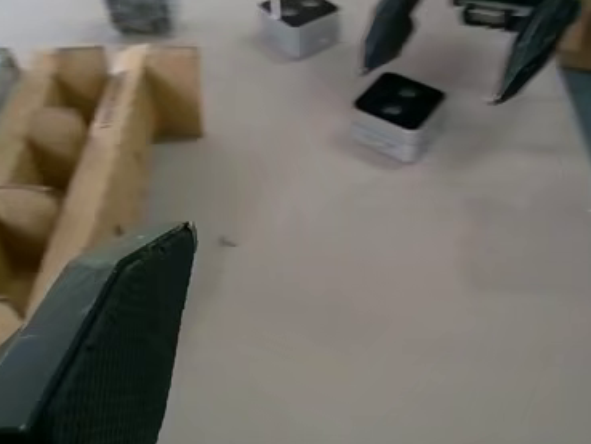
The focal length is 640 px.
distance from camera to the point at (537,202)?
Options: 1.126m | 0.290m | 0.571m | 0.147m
0.290m
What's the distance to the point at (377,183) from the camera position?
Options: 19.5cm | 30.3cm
30.3cm
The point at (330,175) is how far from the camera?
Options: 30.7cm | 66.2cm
30.7cm
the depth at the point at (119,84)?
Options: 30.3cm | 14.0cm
30.3cm
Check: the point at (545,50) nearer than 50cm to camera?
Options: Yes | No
Yes
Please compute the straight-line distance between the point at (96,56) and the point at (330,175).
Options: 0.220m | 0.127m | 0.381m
0.127m
